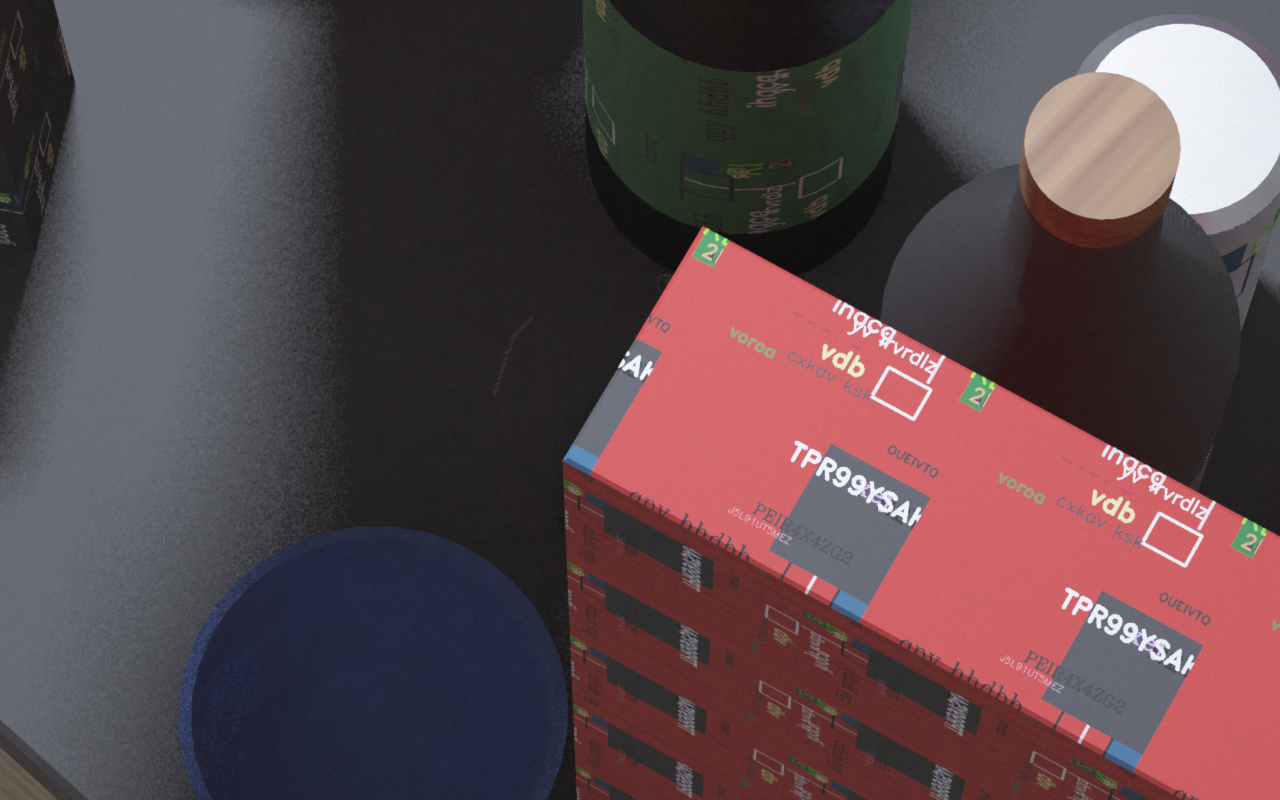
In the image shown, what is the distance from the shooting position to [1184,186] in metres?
1.283

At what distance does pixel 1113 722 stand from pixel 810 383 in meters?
0.084

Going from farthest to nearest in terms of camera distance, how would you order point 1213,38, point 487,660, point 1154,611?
point 487,660
point 1213,38
point 1154,611

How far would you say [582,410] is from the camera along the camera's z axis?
4.617 ft

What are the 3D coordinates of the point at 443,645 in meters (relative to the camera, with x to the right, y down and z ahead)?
(-0.047, 0.059, 1.383)

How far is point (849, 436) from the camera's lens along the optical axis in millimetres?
1064

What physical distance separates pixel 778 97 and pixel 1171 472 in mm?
139

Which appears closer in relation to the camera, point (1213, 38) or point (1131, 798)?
point (1131, 798)

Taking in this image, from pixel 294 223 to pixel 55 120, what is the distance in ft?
0.209

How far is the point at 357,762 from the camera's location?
1377mm

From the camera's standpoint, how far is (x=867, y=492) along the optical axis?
1.061 metres

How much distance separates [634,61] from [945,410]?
0.819 feet

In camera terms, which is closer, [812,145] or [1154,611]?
[1154,611]

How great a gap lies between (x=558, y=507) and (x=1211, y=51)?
210 millimetres

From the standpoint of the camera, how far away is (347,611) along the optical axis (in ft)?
4.533

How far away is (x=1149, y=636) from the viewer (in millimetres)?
1053

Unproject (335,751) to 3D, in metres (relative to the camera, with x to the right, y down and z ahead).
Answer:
(-0.072, 0.084, 1.378)

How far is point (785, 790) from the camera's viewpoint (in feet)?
3.951

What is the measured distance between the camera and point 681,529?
41.82 inches

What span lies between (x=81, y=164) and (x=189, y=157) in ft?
0.087

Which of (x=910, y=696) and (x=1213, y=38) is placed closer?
(x=910, y=696)

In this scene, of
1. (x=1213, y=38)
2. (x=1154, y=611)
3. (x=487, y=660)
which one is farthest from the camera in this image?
(x=487, y=660)

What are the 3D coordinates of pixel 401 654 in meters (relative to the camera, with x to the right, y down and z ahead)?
(-0.057, 0.061, 1.385)
